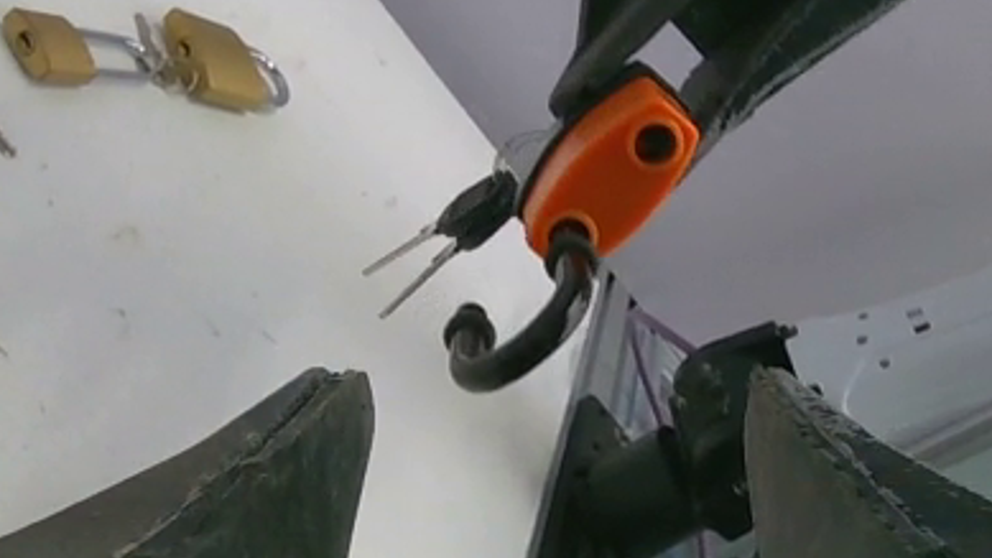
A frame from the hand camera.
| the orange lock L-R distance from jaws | 15 mm right |
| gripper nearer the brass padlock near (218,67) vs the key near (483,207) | the key |
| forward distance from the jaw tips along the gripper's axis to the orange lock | 66 mm |
